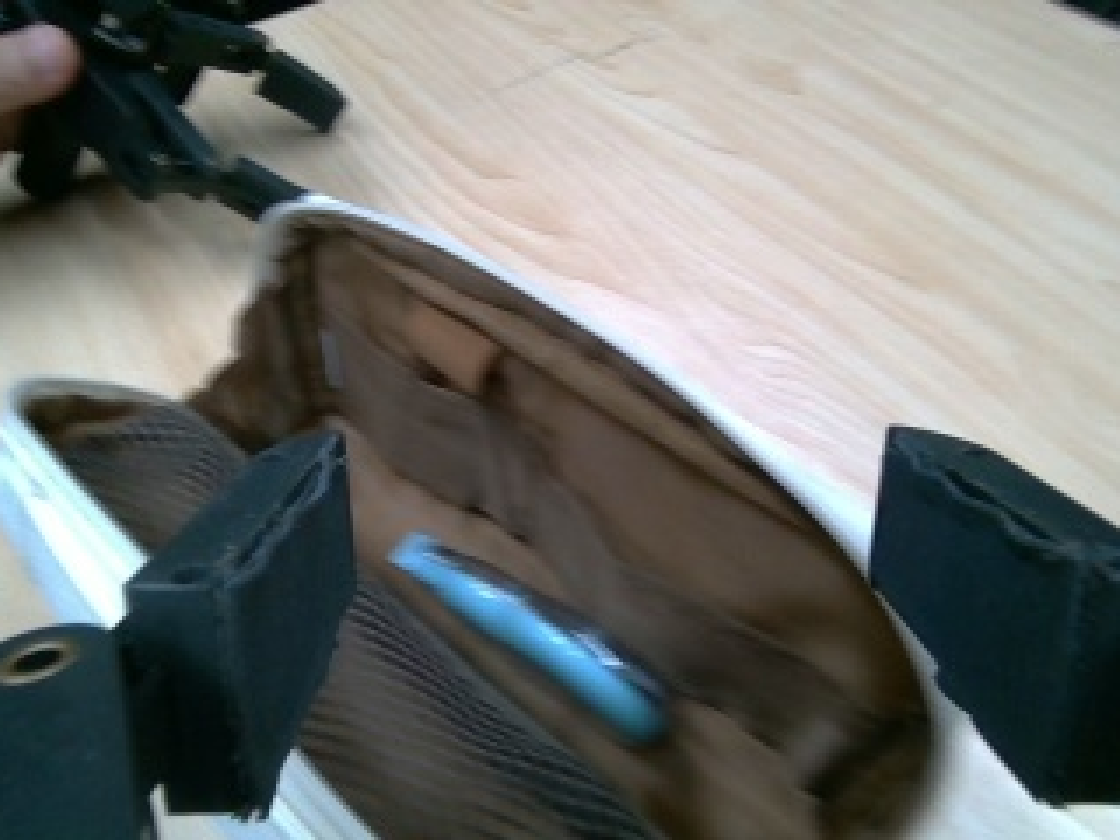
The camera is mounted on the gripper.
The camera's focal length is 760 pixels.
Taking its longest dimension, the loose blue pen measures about 9.5 centimeters.
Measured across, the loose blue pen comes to 1.7 centimeters.
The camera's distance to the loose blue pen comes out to 22.2 centimeters.
